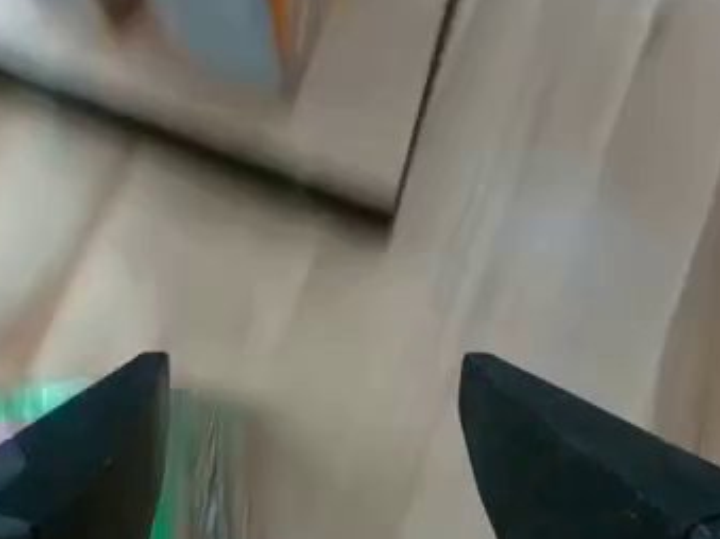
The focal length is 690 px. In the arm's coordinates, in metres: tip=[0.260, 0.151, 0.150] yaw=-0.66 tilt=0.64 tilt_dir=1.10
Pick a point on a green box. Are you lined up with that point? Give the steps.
Green box: pixel (194, 503)
Where the gripper would land if it went straight down: (348, 432)
Error right in the image ≈ -0.059 m
Error up in the image ≈ -0.027 m
Image right, in the arm's axes = (cos(yaw), sin(yaw)) = (cos(-0.66), sin(-0.66)) = (0.790, -0.613)
Image up, in the arm's axes = (-sin(yaw), cos(yaw)) = (0.613, 0.790)
Move = error right × image right + error up × image up = -0.059 × (0.790, -0.613) + (-0.027) × (0.613, 0.790) = (-0.063, 0.015) m
New position = tip + move = (0.260, 0.151) + (-0.063, 0.015) = (0.197, 0.166) m
Length of the move = √((-0.063)² + 0.015²) = 0.065 m
Lined up (within 0.02 m)? 0.065 ≥ 0.02, so no
